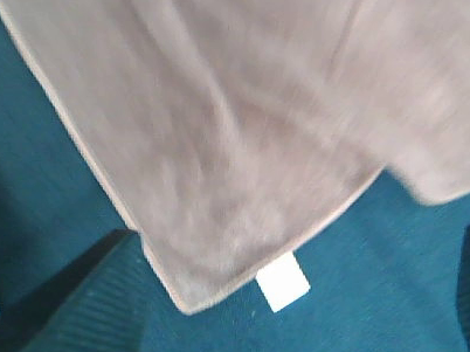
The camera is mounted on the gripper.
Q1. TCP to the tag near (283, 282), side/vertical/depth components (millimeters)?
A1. Left: 9mm / down: 182mm / forward: 239mm.

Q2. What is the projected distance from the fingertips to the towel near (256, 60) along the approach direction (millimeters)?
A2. 303mm.

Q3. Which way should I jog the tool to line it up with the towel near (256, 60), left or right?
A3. Left.

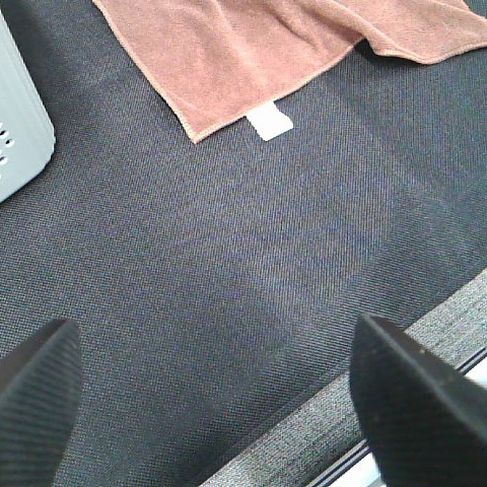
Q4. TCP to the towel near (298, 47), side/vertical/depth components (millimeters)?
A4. Right: 78mm / up: 59mm / forward: 357mm.

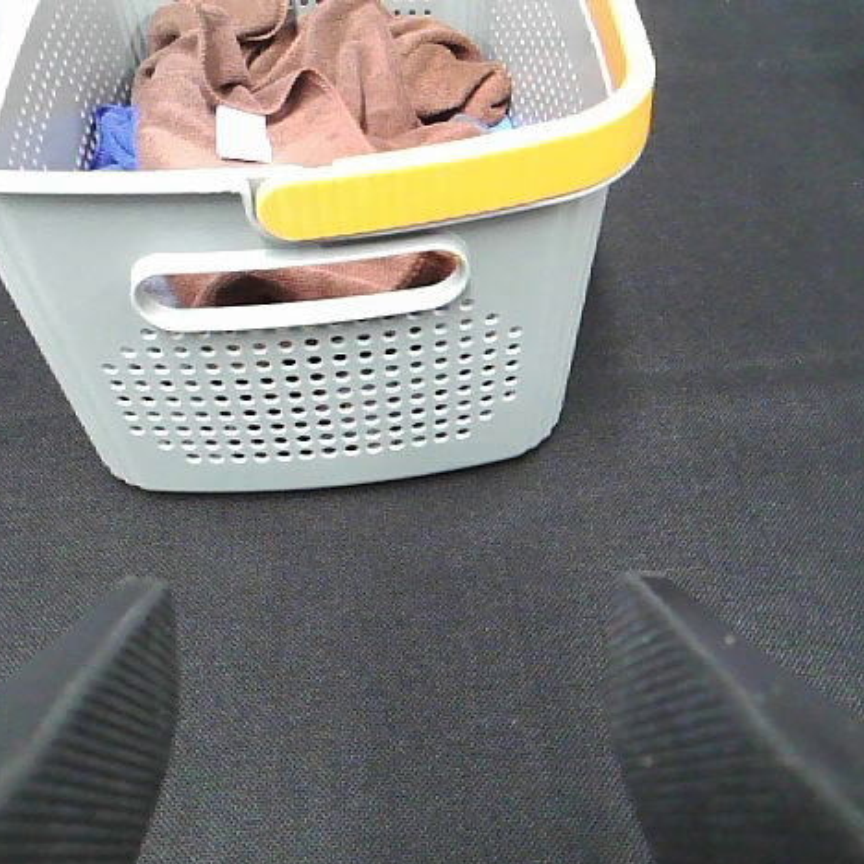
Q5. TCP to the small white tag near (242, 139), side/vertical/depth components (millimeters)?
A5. Left: 69mm / up: 32mm / forward: 384mm.

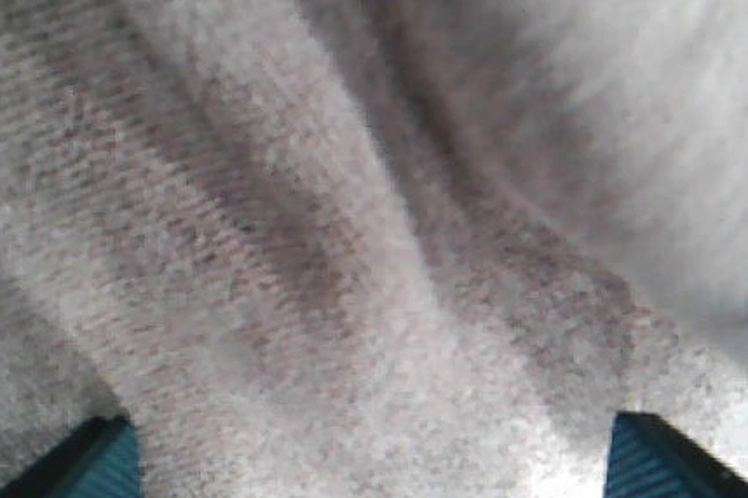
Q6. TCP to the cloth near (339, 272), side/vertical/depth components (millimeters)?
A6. Left: 4mm / up: 30mm / forward: 2mm.

